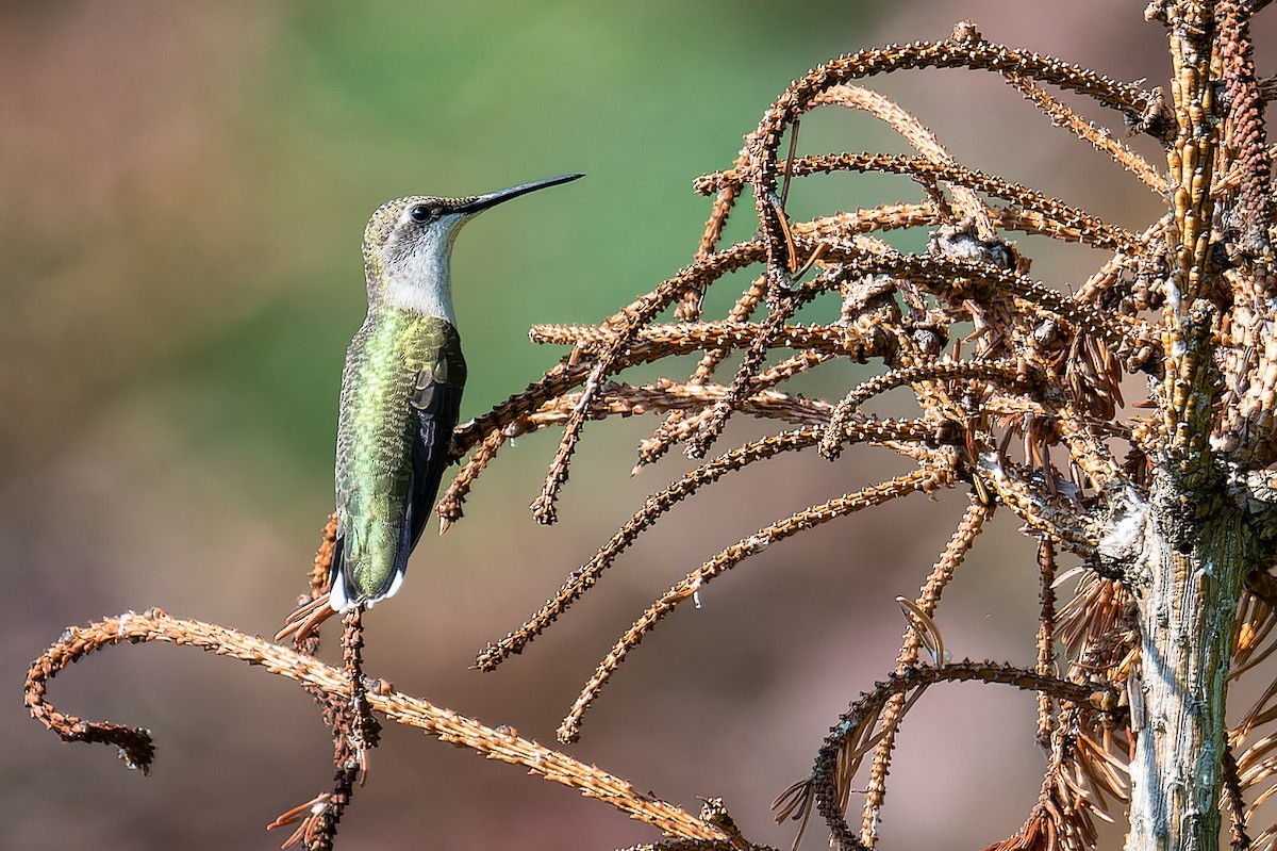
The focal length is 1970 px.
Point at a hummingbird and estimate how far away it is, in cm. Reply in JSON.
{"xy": [400, 392], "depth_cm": 29.2}
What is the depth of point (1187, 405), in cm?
17.5
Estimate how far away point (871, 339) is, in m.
0.190
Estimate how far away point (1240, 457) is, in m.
0.182
